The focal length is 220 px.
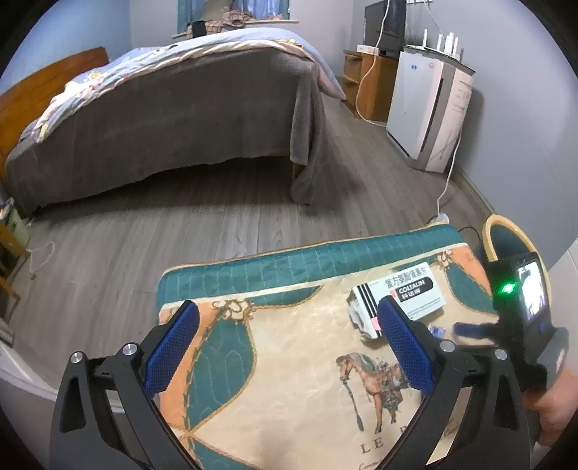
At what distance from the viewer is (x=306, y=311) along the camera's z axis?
25.6cm

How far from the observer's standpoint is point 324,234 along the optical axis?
25.34 inches

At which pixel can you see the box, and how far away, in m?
(408, 295), 0.247 m

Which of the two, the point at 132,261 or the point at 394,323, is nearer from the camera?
the point at 394,323

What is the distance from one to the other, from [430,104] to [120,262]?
1.309 meters

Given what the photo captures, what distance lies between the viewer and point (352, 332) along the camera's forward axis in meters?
0.241

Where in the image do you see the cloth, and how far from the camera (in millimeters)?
[289,362], 219 millimeters

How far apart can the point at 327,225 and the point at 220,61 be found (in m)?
0.581

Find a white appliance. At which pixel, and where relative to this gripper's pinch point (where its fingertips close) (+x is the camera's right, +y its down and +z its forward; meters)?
[426, 112], offset (0.593, -0.578, 0.580)

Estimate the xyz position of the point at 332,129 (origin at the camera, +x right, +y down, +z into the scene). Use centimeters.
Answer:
(25.0, -62.5, 115.7)

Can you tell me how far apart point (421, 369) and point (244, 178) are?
0.835 metres

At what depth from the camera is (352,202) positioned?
74.0 cm

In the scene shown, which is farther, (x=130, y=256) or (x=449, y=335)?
(x=130, y=256)

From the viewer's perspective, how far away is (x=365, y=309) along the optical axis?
0.240 metres

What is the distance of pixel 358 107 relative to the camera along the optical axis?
130.4 centimetres

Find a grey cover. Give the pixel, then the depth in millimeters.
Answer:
(163,119), 530 millimeters

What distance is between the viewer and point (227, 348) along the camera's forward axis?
224mm

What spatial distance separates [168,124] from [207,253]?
41.9cm

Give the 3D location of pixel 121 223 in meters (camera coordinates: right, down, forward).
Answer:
(-0.632, -0.058, 0.659)

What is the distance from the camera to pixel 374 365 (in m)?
0.215

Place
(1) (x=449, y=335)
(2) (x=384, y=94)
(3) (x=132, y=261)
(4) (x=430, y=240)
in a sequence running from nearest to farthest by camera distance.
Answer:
(1) (x=449, y=335)
(4) (x=430, y=240)
(3) (x=132, y=261)
(2) (x=384, y=94)
